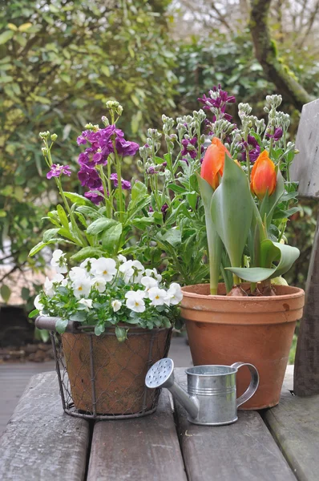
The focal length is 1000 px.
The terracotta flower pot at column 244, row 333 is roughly 15.0 centimeters across.
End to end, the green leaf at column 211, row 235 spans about 14.6 centimeters.
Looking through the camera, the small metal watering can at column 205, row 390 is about 113.9 centimeters away.
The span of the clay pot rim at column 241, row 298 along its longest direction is 14.4 centimeters.
